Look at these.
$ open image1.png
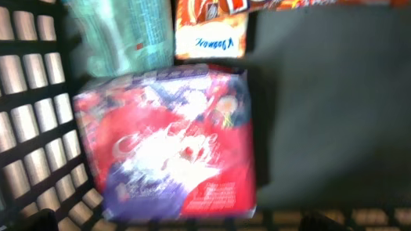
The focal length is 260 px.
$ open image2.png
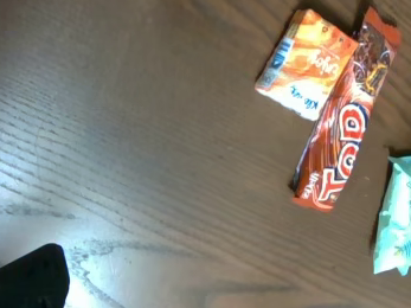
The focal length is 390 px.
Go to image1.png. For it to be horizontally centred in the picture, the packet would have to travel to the right.
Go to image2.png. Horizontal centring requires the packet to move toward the left.
